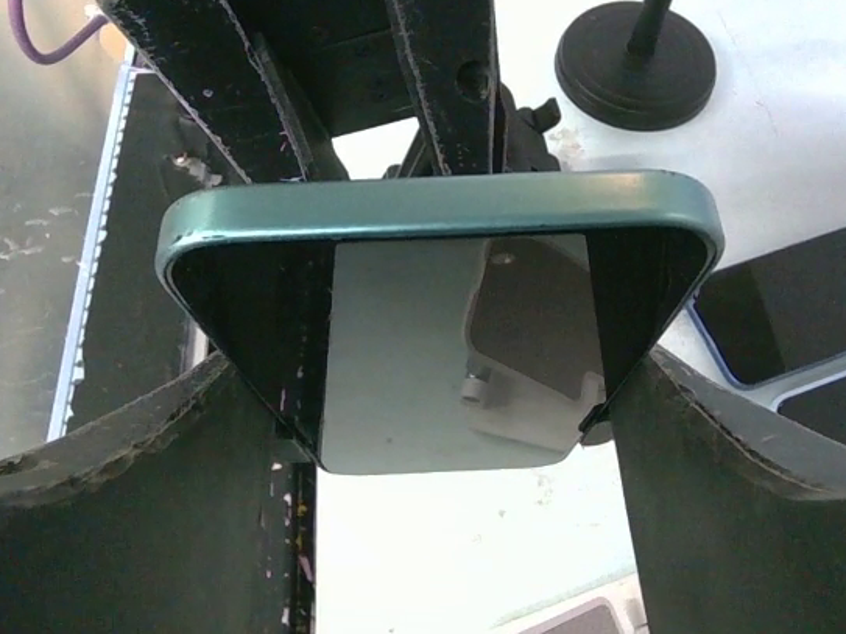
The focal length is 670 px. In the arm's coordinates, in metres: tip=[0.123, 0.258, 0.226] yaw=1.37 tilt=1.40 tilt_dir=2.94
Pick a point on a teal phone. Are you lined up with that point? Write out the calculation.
Teal phone: pixel (435, 313)
Going straight down, the gripper lands at: (442, 510)
Error right in the picture ≈ -0.002 m
Error up in the picture ≈ -0.017 m, after correcting for the viewing angle (in raw pixels, the point is above the landing spot)
Picture right, in the arm's axes = (cos(yaw), sin(yaw)) = (cos(1.37), sin(1.37)) = (0.199, 0.980)
Picture up, in the arm's axes = (-sin(yaw), cos(yaw)) = (-0.980, 0.199)
Move = error right × picture right + error up × picture up = -0.002 × (0.199, 0.980) + (-0.017) × (-0.980, 0.199) = (0.016, -0.005) m
Goal = tip + move = (0.123, 0.258) + (0.016, -0.005) = (0.139, 0.253) m
Length of the move = √(0.016² + (-0.005)²) = 0.017 m
Lined up (within 0.02 m)? 0.017 < 0.02, so yes
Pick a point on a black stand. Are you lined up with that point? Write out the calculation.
Black stand: pixel (638, 69)
Going straight down, the gripper lands at: (442, 510)
Error right in the picture ≈ 0.134 m
Error up in the picture ≈ 0.286 m
Picture right, in the arm's axes = (cos(yaw), sin(yaw)) = (cos(1.37), sin(1.37)) = (0.199, 0.980)
Picture up, in the arm's axes = (-sin(yaw), cos(yaw)) = (-0.980, 0.199)
Move = error right × picture right + error up × picture up = 0.134 × (0.199, 0.980) + 0.286 × (-0.980, 0.199) = (-0.254, 0.188) m
Goal = tip + move = (0.123, 0.258) + (-0.254, 0.188) = (-0.131, 0.446) m
Length of the move = √((-0.254)² + 0.188²) = 0.316 m
Lined up (within 0.02 m)? 0.316 ≥ 0.02, so no
